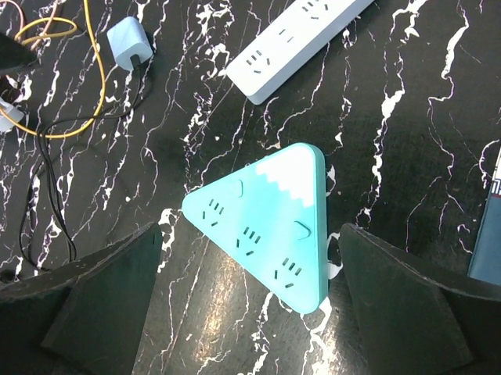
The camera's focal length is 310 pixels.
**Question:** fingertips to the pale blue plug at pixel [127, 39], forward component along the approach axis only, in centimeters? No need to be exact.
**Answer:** 28 centimeters.

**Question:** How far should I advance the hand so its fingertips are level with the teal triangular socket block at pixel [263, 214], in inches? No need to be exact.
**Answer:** 3 inches.

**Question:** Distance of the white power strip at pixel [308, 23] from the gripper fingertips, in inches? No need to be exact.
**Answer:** 9 inches.

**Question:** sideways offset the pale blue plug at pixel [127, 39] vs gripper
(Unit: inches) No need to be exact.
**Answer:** Left: 6 inches.

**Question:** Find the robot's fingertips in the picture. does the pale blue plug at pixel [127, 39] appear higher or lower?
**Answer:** Higher.

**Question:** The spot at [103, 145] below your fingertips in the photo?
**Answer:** No.

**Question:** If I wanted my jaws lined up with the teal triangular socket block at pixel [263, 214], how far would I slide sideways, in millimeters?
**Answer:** Right: 10 millimeters.

